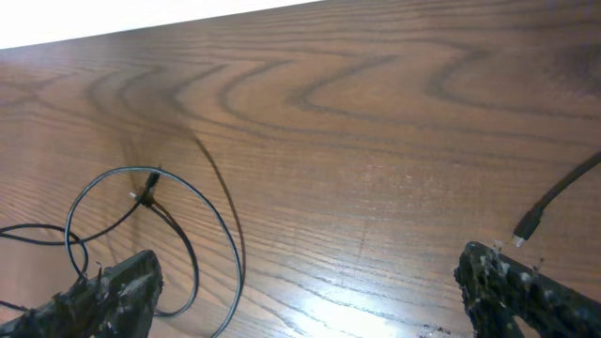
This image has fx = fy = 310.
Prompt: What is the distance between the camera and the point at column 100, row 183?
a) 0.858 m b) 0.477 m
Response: b

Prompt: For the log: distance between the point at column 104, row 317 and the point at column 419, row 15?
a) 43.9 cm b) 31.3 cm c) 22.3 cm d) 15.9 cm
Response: b

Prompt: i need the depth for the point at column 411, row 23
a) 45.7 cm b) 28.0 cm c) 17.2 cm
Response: b

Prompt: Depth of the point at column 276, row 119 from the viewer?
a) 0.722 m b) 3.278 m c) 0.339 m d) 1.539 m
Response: c

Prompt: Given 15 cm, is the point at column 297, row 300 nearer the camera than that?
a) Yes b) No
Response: b

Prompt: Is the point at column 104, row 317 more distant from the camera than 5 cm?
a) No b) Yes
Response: b

